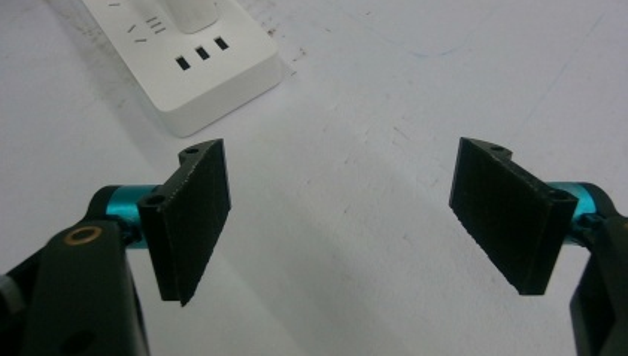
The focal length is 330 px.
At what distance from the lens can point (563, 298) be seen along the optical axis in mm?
176

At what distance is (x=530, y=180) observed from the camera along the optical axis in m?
0.080

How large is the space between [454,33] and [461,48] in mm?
16

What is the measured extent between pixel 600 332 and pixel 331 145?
6.55 inches

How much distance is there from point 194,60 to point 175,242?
0.162m

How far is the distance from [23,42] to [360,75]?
0.846 ft

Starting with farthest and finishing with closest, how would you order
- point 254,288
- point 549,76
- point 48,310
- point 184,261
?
point 549,76
point 254,288
point 184,261
point 48,310

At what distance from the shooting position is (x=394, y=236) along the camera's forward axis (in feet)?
0.621

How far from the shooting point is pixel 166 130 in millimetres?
216

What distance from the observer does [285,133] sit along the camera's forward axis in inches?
8.54

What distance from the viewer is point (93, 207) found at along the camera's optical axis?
82 mm

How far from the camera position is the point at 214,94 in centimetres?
19.9

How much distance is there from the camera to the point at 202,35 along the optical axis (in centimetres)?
21.2

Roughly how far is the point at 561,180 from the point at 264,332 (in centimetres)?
20.4

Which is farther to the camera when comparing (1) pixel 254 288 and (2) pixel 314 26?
(2) pixel 314 26

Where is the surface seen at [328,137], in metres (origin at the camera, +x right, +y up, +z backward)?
(0.010, 0.027, -0.216)

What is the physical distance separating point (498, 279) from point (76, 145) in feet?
0.891

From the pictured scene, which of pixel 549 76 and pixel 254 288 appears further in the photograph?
pixel 549 76

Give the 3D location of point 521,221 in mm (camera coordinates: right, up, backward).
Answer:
(52, -11, -81)

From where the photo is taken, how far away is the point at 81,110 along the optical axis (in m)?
0.221

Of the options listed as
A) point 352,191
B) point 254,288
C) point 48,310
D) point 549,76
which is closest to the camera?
point 48,310

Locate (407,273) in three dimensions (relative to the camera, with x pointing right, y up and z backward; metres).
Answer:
(0.052, -0.053, -0.181)

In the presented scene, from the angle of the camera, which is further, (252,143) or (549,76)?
(549,76)
